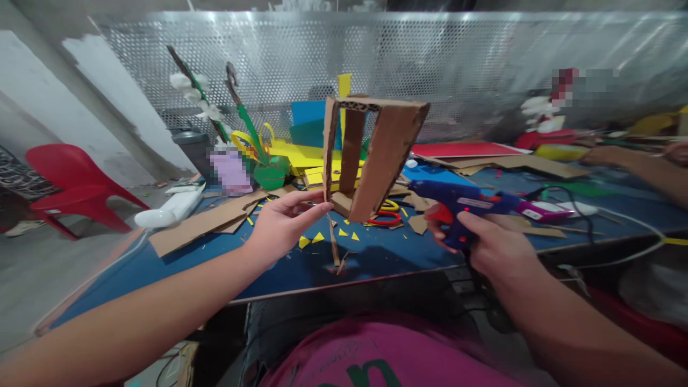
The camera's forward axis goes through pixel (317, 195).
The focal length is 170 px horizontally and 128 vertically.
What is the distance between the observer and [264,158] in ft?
1.381

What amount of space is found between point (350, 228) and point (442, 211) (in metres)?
0.174

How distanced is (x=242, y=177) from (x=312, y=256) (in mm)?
316

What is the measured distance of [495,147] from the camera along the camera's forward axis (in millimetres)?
584

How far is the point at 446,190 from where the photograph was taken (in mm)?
175

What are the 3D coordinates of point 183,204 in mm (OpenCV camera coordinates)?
(-306, 26, 393)

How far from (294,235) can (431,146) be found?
64.1cm

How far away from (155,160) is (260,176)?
1533 millimetres

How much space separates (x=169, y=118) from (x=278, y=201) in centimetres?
49.0

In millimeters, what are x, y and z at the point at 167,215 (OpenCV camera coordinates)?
(-291, 51, 335)

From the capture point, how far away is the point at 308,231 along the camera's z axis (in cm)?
34.2

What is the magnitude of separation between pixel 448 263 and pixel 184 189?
0.622 m

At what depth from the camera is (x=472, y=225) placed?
0.565 ft

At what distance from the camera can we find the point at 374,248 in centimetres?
29.9

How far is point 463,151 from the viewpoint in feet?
1.854

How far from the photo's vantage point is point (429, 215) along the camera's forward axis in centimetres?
20.8

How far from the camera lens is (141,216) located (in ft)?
1.123

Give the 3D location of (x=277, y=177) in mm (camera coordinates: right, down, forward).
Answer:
(-101, -65, 445)
